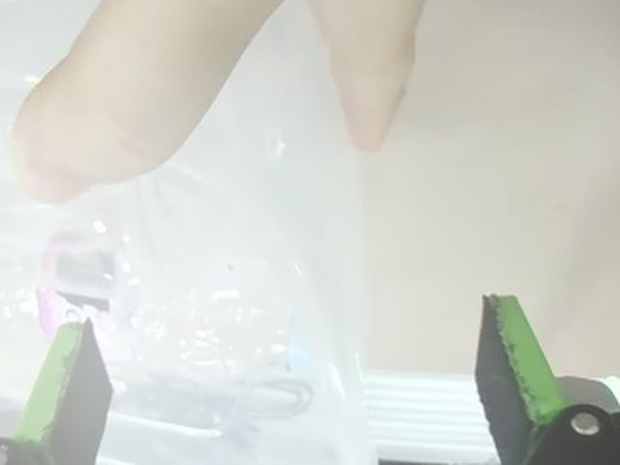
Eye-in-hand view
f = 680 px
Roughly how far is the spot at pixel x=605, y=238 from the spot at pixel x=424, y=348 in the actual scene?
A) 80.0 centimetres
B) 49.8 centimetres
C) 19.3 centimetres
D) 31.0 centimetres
C

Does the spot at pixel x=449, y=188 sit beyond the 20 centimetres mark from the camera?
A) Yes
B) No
A

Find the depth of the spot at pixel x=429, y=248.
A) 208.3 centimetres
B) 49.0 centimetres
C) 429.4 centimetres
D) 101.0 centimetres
B

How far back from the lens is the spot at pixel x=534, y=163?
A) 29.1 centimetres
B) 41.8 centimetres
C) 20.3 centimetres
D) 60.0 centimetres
B

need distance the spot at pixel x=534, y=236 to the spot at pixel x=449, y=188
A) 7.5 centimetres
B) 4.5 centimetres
A

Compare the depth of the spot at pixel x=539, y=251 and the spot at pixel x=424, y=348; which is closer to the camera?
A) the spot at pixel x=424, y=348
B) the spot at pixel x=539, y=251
B

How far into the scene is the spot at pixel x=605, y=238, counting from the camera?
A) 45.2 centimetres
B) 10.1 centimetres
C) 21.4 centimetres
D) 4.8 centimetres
A

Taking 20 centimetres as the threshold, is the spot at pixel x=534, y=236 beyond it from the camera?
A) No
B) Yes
B

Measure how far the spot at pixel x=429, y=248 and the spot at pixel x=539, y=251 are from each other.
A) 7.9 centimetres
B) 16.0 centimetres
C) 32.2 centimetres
A

